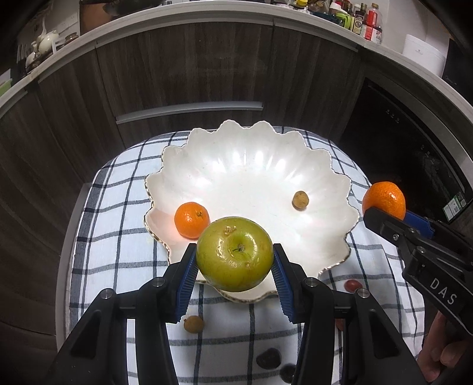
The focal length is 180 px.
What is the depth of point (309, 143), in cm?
37.8
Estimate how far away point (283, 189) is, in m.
0.297
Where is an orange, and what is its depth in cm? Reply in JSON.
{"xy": [384, 201], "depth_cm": 10.6}
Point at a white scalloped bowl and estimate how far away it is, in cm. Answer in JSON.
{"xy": [251, 142], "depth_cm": 31.2}
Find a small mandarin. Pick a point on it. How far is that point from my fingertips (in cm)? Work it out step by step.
Where the fingertips would meet: at (234, 249), depth ≈ 13.1 cm
Small mandarin: at (192, 219), depth ≈ 21.3 cm
Ahead = object depth - fingertip depth = 21.3 - 13.1 = 8.2 cm
Right of the fingertips ≈ -5.1 cm
Down from the fingertips ≈ -1.3 cm
Total distance = √(ahead² + right² + down²) = √(8.2² + (-5.1)² + (-1.3)²) = 9.7 cm
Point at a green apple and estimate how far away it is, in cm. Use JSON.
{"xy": [235, 254], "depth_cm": 9.3}
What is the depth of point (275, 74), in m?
0.515
